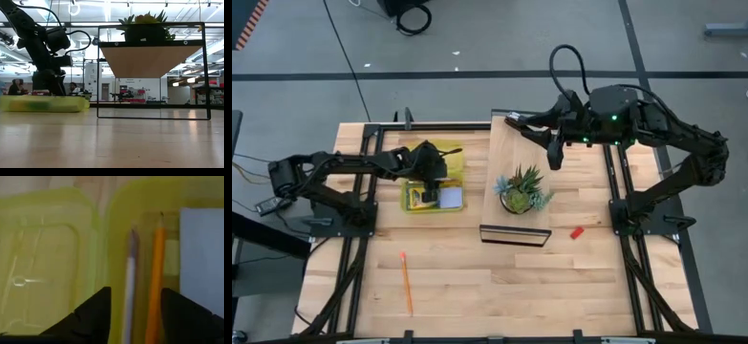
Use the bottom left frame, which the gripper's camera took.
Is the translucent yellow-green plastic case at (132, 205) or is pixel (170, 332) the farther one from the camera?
translucent yellow-green plastic case at (132, 205)
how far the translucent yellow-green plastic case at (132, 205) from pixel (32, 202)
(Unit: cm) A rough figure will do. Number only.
9
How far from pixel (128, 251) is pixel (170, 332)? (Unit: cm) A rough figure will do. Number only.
7
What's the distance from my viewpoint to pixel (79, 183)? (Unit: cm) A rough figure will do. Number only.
17
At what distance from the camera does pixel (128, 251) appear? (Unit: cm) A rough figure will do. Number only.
15
